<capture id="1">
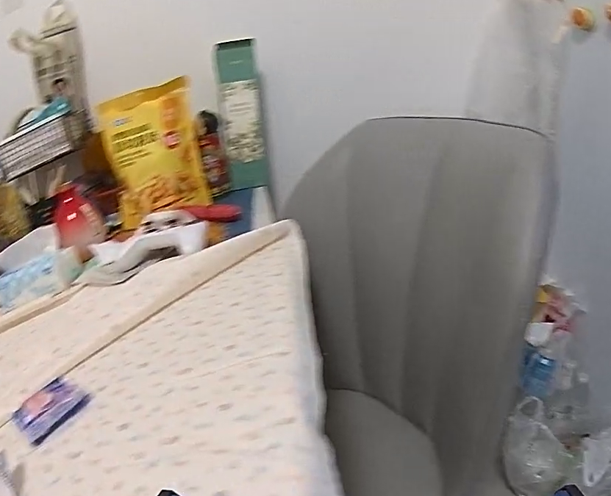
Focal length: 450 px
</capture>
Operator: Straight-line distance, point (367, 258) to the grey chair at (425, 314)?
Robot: Approx. 13.9 centimetres.
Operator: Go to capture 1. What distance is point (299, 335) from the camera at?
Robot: Approx. 42.7 centimetres.
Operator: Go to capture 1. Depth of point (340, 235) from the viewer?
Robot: Approx. 73.6 centimetres.
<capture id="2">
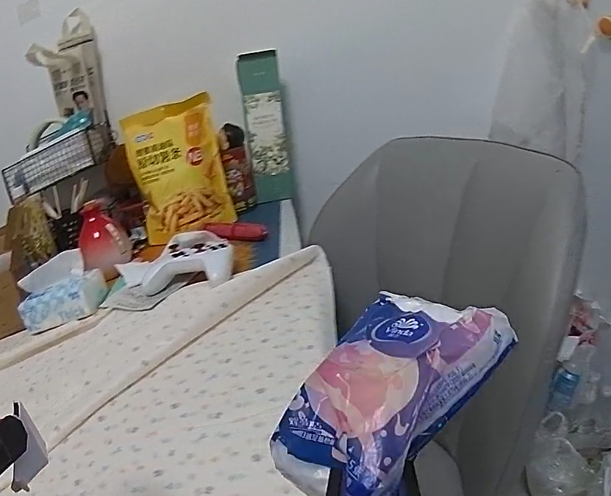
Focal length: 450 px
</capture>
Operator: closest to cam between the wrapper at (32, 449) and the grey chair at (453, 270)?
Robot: The wrapper.
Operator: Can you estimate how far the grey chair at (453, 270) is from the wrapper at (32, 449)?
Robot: Approx. 56.3 centimetres.
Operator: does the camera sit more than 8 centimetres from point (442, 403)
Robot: Yes.
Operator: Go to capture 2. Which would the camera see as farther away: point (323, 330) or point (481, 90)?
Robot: Point (481, 90).
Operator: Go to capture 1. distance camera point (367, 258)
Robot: Approx. 71.2 centimetres.
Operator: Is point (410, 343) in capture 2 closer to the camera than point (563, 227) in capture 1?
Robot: Yes.
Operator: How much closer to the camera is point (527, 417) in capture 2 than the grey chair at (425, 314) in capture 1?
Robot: 20.3 centimetres.
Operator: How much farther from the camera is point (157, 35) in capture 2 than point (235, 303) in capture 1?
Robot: 47.6 centimetres.
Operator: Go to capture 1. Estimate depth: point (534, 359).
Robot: Approx. 94.1 centimetres.
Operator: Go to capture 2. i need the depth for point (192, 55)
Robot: Approx. 100.0 centimetres.
